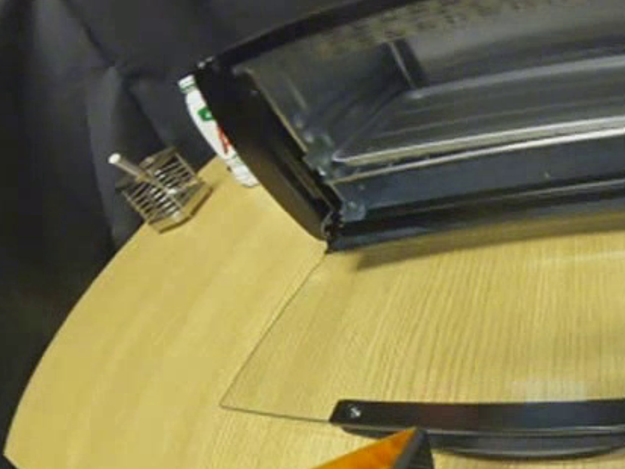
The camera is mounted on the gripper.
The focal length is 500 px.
Check whether point 143,253 lies at a greater depth than the black toaster oven near 527,82.
Yep.

How far back from the lens is point 315,232 in centimetres? Round it.
35 cm.

Give me the range from the camera to point 227,147. In centimetres, please. Round it.
68 cm.

From where this photo was taken, how far away is point 320,454 in centimetres? Round it.
24 cm.

At what distance from the camera does point 462,124 appear in centimetres? Round it.
30 cm.

